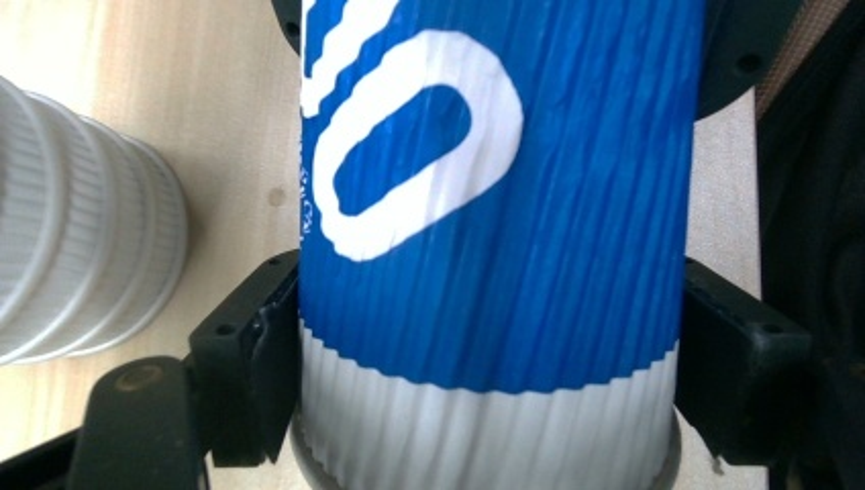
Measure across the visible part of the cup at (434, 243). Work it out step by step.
Actual span ~ 5.2 cm
Edges: (301, 243), (683, 245)
Span in the image = sqrt((683 - 301)**2 + (245 - 243)**2) = 382 px
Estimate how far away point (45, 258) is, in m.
0.103
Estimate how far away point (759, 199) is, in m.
0.160
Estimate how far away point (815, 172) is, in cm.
15.5
